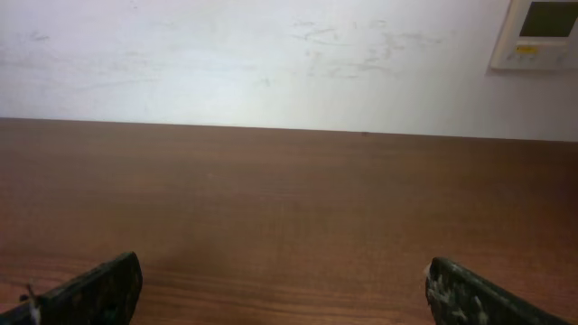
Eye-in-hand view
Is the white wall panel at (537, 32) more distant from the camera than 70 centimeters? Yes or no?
No
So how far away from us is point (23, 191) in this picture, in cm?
42
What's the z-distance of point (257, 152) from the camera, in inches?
21
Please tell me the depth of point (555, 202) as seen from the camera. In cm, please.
41
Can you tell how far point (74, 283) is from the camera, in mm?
69
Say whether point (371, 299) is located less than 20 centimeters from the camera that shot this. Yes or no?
No
